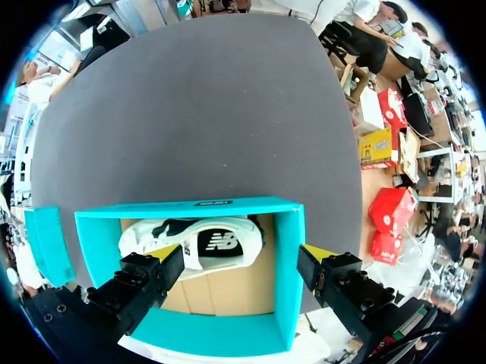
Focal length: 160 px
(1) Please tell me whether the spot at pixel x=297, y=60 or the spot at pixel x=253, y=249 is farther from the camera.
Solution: The spot at pixel x=297, y=60
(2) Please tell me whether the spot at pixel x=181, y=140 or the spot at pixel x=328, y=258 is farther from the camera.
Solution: The spot at pixel x=181, y=140
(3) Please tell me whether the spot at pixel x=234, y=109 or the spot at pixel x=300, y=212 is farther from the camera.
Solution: The spot at pixel x=234, y=109
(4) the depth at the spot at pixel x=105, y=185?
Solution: Roughly 30.4 centimetres
